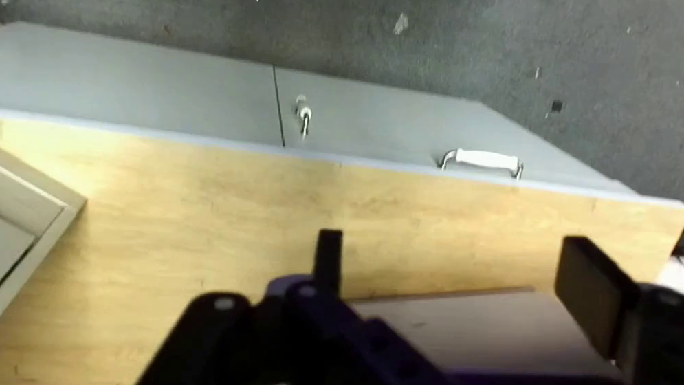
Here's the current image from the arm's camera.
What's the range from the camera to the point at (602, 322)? around 13.2 cm
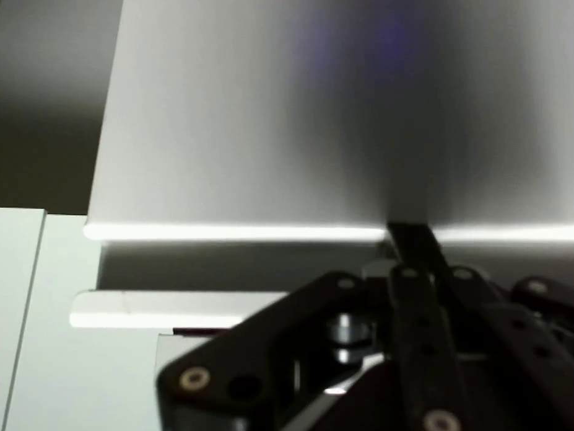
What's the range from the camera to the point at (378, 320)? around 12.1 cm
